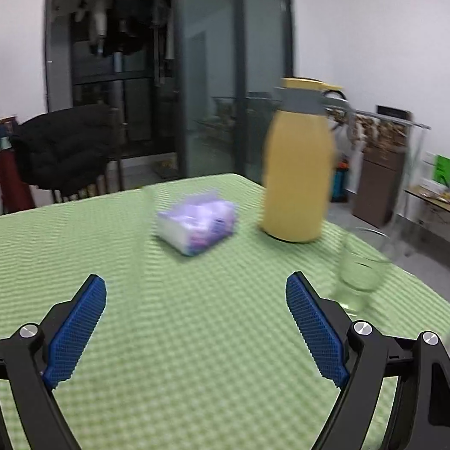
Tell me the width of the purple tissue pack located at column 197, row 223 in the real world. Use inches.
Around 4.1 in, I'd say.
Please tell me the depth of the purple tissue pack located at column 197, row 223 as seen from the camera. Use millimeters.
465 mm or so.
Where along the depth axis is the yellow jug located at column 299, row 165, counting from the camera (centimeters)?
Roughly 44.7 cm from the viewpoint.
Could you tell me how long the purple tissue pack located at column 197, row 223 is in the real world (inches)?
Somewhere around 5.9 in.
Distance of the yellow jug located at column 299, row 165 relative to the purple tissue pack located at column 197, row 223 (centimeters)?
Close to 21.2 cm.
